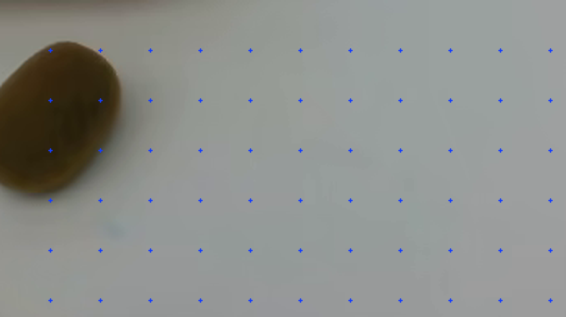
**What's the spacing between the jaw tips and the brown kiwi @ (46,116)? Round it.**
Roughly 34 centimeters.

